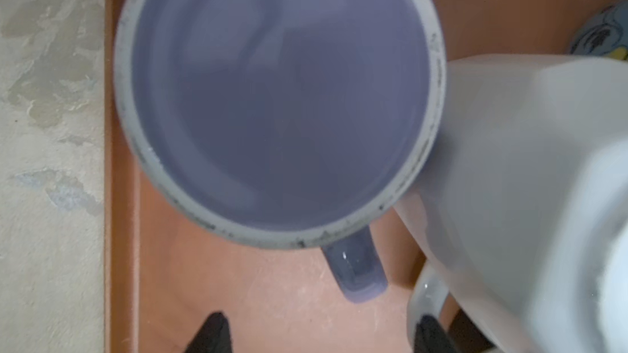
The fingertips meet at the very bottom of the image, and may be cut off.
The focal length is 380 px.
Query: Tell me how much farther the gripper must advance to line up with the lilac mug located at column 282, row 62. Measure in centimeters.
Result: 2.1
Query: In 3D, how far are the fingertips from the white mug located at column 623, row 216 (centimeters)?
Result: 6.8
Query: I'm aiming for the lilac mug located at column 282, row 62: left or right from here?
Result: left
